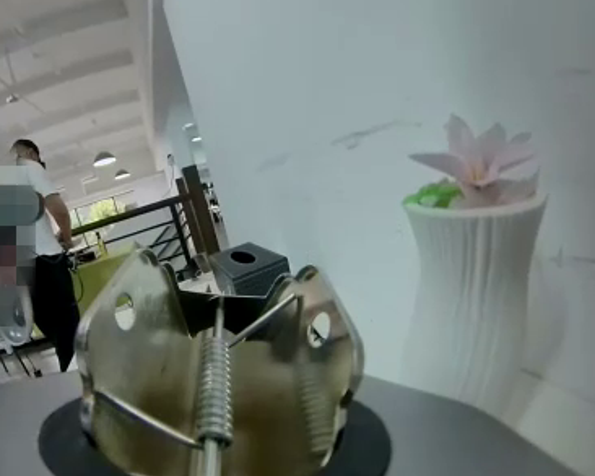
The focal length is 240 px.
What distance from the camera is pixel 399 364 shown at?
447 millimetres

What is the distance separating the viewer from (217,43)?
0.627 meters

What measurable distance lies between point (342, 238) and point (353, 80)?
27.7 cm

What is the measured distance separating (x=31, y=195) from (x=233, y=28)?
0.683 metres

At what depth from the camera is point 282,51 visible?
1.406ft

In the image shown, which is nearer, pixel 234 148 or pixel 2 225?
pixel 2 225

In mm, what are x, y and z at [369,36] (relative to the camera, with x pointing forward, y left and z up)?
(285, -114, 263)

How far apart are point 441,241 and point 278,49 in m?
0.453

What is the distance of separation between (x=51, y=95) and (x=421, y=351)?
5335 mm

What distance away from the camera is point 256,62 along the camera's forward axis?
51.2 centimetres

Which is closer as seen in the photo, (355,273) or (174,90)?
(355,273)

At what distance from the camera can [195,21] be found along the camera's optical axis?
68.0cm

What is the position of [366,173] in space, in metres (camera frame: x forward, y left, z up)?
(0.392, -0.111, 0.100)

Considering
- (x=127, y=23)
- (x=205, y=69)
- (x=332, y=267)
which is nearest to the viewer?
(x=332, y=267)

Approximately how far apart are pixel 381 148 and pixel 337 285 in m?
0.307

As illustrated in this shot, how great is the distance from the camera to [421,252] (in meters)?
0.353

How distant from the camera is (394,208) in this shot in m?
0.372

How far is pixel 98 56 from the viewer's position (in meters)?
2.311

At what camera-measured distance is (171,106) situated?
249.2 centimetres

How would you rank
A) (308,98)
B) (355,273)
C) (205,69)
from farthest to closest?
(205,69) → (355,273) → (308,98)

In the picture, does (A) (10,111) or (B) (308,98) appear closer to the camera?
(B) (308,98)

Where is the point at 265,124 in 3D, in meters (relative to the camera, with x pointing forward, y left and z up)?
(0.586, 0.069, 0.286)

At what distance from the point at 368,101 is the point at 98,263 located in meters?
1.805
